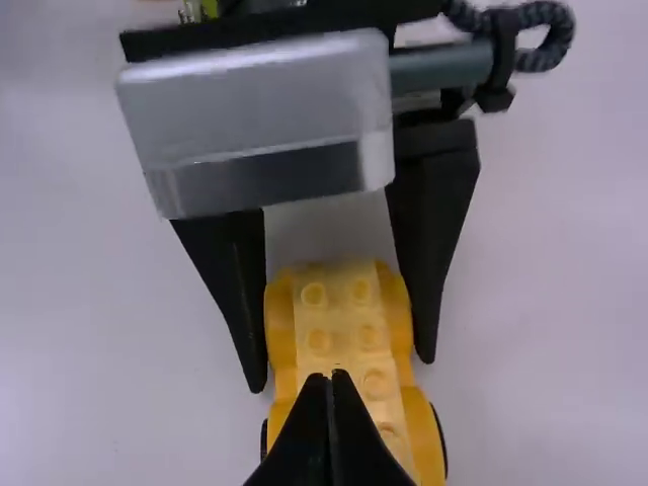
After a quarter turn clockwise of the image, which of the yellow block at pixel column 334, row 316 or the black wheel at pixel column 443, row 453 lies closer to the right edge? The yellow block
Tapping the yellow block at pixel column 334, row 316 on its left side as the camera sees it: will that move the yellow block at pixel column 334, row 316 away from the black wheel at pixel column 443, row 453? No
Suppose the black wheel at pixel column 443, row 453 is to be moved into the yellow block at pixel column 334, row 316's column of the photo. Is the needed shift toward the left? Yes
